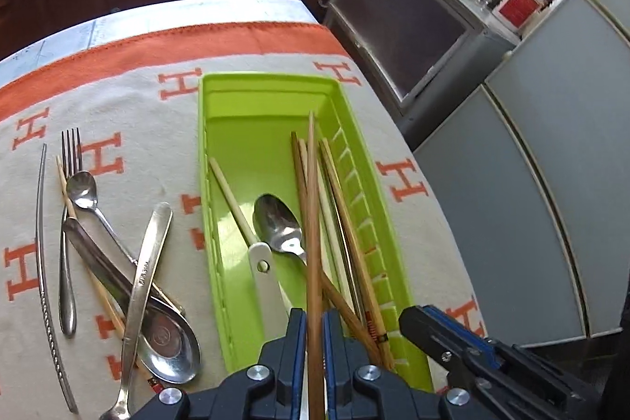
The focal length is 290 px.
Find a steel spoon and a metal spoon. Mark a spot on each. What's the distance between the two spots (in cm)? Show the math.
Steel spoon: pixel (278, 225), depth: about 19.6 cm
Metal spoon: pixel (147, 263), depth: about 16.6 cm
Gap in the image plane: about 8.9 cm
Depth gap = 19.6 - 16.6 = 3.0 cm
Straight-line distance = sqrt(gap in the image plane^2 + depth gap^2) = sqrt(8.9^2 + 3.0^2) = 9.4 cm
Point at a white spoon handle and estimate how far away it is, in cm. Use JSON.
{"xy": [266, 272], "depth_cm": 16.4}
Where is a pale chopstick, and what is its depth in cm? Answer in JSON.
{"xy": [231, 197], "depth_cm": 19.9}
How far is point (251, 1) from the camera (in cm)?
32.2
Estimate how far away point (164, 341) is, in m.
0.157
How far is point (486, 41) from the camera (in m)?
0.416
